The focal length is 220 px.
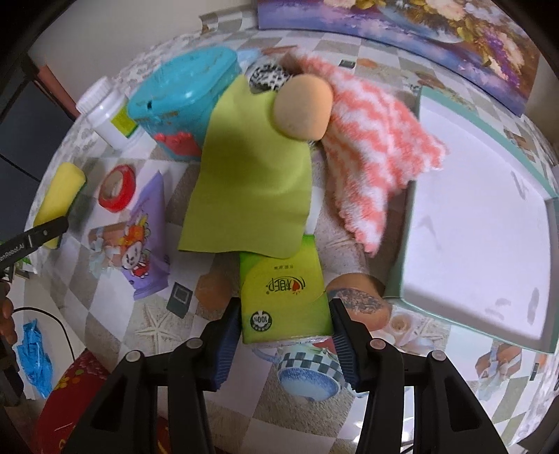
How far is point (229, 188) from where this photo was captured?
0.133 metres

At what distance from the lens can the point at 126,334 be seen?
0.132m

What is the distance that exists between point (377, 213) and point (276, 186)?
0.067 m

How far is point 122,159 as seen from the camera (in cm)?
18.8

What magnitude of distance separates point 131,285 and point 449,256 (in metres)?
0.248

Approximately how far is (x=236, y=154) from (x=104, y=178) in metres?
0.194

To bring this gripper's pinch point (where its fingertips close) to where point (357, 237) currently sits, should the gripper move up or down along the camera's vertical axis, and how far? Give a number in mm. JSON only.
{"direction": "up", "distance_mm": 42}

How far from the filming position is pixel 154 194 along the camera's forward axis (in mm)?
131

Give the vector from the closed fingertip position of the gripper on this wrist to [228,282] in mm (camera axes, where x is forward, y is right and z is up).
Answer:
(6, -37, 13)

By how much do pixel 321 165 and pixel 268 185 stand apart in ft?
0.163

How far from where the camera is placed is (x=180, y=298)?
13.6cm

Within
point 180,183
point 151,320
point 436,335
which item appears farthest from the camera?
point 180,183

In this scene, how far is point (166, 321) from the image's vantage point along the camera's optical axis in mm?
133

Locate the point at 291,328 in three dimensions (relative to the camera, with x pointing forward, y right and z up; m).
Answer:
(0.089, 0.004, -0.036)

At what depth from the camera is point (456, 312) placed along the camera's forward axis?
0.109 m

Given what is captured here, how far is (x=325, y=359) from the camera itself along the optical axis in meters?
0.115

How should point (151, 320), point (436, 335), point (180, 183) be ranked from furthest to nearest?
point (180, 183), point (151, 320), point (436, 335)

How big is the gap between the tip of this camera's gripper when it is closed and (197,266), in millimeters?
66

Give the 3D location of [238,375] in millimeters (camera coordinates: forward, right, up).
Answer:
(119, -29, -84)

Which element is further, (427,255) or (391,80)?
(391,80)

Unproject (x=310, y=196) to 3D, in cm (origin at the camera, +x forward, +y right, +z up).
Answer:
(13.0, 1.7, 3.1)

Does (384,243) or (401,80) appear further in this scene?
(401,80)

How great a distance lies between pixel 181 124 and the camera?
0.376ft

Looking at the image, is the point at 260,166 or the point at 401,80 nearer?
the point at 260,166

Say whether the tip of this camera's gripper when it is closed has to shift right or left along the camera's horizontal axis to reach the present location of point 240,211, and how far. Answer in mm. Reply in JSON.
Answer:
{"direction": "left", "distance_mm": 27}

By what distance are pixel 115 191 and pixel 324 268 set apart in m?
0.223

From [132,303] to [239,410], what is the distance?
0.384 feet
